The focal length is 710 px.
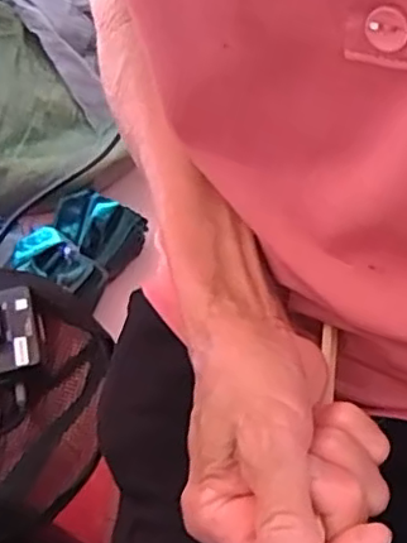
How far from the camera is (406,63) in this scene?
0.686ft

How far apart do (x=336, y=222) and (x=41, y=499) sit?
42.1cm

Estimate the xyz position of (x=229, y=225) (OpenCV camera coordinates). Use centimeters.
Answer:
(1.2, -2.0, 32.6)

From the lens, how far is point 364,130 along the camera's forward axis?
23.7 centimetres

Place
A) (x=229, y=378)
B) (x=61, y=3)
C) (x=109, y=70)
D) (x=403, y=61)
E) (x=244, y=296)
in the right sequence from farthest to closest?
1. (x=61, y=3)
2. (x=109, y=70)
3. (x=244, y=296)
4. (x=229, y=378)
5. (x=403, y=61)

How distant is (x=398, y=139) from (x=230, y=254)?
0.346 feet

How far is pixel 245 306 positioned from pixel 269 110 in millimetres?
82

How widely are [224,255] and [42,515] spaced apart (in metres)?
0.38

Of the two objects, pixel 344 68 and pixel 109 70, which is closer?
pixel 344 68

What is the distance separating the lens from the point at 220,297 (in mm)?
294

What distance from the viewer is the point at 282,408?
253 mm

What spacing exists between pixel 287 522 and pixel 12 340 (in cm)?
42.0

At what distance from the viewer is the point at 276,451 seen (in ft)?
0.81

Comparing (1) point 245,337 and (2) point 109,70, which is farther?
(2) point 109,70

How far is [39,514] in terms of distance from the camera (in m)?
0.59

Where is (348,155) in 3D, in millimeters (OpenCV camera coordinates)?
(50, -39, 251)

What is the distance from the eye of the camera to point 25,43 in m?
1.05

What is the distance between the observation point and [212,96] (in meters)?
0.27

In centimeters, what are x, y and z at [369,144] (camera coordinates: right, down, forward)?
(5.5, -4.1, 24.1)

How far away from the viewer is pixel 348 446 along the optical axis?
0.875ft

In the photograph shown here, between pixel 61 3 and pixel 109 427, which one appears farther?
pixel 61 3

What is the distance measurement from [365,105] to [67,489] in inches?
18.41

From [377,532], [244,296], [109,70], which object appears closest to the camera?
[377,532]
